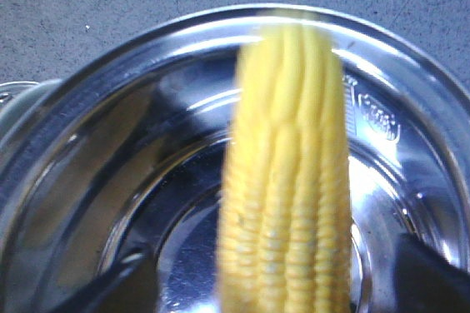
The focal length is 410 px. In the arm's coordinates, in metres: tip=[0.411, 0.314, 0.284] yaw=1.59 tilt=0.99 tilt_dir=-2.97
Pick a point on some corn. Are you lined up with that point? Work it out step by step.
Corn: pixel (284, 243)
Going straight down, the gripper lands at: (278, 277)
Offset right in the image ≈ 0.003 m
Offset up in the image ≈ 0.010 m
Image right, in the arm's axes = (cos(yaw), sin(yaw)) = (cos(1.59), sin(1.59)) = (-0.019, 1.000)
Image up, in the arm's axes = (-sin(yaw), cos(yaw)) = (-1.000, -0.019)
Move = offset right * image right + offset up * image up = 0.003 * (-0.019, 1.000) + 0.010 * (-1.000, -0.019) = (-0.010, 0.003) m
New position = tip + move = (0.411, 0.314) + (-0.010, 0.003) = (0.401, 0.317) m
Distance to move = sqrt((-0.010)^2 + 0.003^2) = 0.010 m
Lined up (within 0.02 m)? 0.010 < 0.02, so yes
